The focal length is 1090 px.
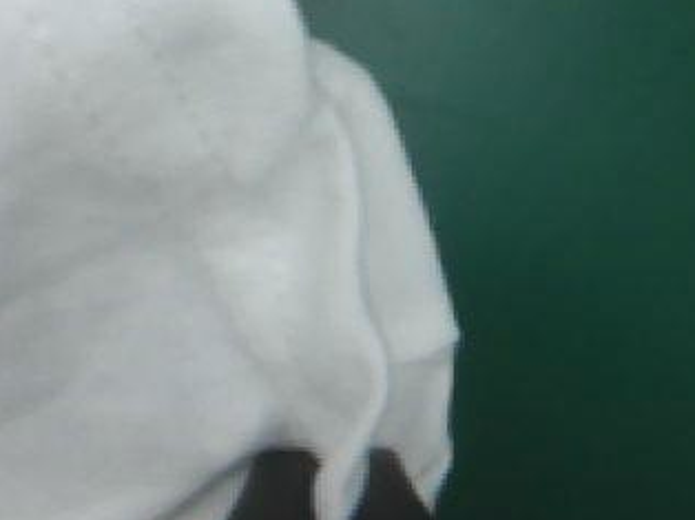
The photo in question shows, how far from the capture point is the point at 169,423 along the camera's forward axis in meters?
0.118

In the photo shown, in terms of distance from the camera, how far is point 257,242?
11.4cm

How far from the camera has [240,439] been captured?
0.389ft

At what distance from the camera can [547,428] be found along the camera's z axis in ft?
0.397

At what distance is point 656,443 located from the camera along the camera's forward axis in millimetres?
124

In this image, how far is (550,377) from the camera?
0.119 meters

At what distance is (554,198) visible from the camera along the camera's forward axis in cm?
11.3

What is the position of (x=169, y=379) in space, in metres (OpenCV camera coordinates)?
(-0.019, 0.013, 0.117)

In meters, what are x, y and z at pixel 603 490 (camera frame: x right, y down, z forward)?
(0.029, 0.026, 0.125)

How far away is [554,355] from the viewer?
0.389ft

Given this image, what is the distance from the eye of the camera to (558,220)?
11.4 centimetres

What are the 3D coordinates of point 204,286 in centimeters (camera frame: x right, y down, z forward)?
(-1.5, 0.3, 11.5)
